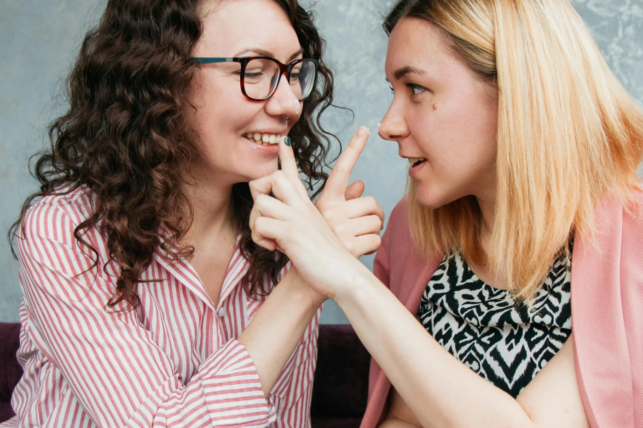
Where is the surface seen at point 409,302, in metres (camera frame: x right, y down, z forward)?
(0.15, 0.15, 1.44)

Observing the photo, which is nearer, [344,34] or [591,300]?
[591,300]

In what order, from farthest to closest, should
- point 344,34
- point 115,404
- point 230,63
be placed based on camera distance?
point 344,34, point 230,63, point 115,404

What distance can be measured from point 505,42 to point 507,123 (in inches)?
4.6

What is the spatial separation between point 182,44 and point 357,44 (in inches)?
24.2

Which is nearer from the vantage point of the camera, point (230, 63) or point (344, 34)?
point (230, 63)

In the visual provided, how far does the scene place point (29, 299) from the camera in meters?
1.31

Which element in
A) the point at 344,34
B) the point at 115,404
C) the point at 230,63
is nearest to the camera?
the point at 115,404

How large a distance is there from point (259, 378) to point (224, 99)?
17.8 inches

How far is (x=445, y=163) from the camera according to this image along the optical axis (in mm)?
1325

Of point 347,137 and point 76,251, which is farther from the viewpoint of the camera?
point 347,137

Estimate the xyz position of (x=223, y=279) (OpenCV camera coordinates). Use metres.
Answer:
(-0.17, 0.11, 1.47)

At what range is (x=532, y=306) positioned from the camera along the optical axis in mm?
1279

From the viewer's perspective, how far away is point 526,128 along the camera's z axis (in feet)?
4.15

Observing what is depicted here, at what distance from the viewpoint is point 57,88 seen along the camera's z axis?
214 centimetres

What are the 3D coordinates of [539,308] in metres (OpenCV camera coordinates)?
(0.32, 0.14, 1.27)

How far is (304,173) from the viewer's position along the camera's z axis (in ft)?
5.49

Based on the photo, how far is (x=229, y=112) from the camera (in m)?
1.38

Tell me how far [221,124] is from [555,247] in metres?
0.54

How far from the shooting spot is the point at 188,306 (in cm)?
138

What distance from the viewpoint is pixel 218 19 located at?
1.40 m

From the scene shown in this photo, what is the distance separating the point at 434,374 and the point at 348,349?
0.59 metres

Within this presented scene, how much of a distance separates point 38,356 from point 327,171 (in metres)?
0.79
